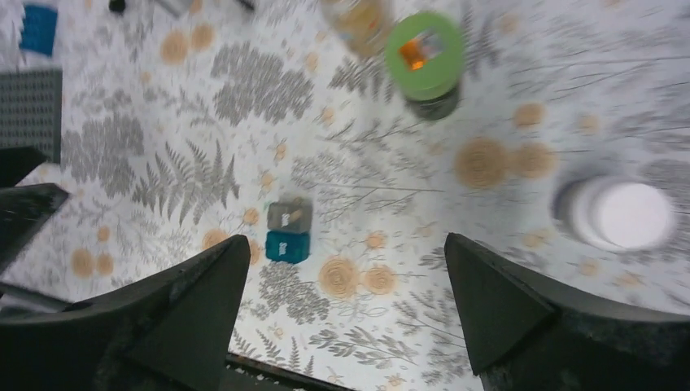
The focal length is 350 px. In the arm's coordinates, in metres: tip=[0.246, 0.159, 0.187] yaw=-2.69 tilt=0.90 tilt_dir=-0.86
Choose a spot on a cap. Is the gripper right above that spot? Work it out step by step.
Cap: at (633, 221)
Where the gripper would land: (413, 215)
Offset right in the image ≈ 0.140 m
Offset up in the image ≈ 0.003 m
Image right, in the arm's axes = (cos(yaw), sin(yaw)) = (cos(-2.69), sin(-2.69)) = (-0.900, -0.436)
Image up, in the arm's axes = (-sin(yaw), cos(yaw)) = (0.436, -0.900)
Move = offset right × image right + offset up × image up = 0.140 × (-0.900, -0.436) + 0.003 × (0.436, -0.900) = (-0.125, -0.064) m
New position = tip + move = (0.246, 0.159) + (-0.125, -0.064) = (0.121, 0.095) m
Distance to move = √((-0.125)² + (-0.064)²) = 0.140 m
Lined up (within 0.02 m)? 0.140 ≥ 0.02, so no
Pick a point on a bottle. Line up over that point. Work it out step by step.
Bottle: at (360, 19)
Where the gripper would land: (413, 215)
Offset right in the image ≈ -0.030 m
Offset up in the image ≈ 0.157 m
Image right, in the arm's axes = (cos(yaw), sin(yaw)) = (cos(-2.69), sin(-2.69)) = (-0.900, -0.436)
Image up, in the arm's axes = (-sin(yaw), cos(yaw)) = (0.436, -0.900)
Move = offset right × image right + offset up × image up = -0.030 × (-0.900, -0.436) + 0.157 × (0.436, -0.900) = (0.095, -0.128) m
New position = tip + move = (0.246, 0.159) + (0.095, -0.128) = (0.341, 0.031) m
Distance to move = √(0.095² + (-0.128)²) = 0.159 m
Lined up already (within 0.02 m)? 0.159 ≥ 0.02, so no
